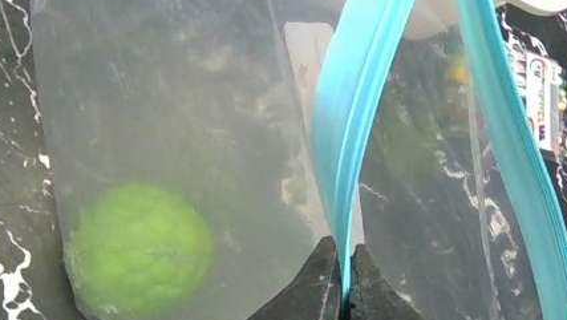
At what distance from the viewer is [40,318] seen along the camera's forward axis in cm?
35.2

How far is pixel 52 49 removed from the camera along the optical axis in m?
0.377

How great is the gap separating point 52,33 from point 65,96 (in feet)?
0.133

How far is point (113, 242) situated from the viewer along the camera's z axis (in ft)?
1.127

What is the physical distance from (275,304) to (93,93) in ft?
1.002

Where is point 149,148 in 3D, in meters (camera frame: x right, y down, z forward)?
(-0.080, -0.007, 0.362)

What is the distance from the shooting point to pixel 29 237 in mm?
359

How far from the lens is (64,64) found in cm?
37.5

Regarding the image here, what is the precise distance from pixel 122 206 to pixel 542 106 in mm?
387

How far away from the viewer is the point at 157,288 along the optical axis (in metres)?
0.339

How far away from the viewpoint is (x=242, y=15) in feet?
1.188

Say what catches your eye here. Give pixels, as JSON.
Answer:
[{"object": "blue-teal zipper", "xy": [377, 24]}]

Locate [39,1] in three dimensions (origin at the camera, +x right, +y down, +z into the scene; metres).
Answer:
(-0.152, -0.099, 0.383)

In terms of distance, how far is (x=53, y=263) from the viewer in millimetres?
360

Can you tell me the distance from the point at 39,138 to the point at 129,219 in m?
0.080
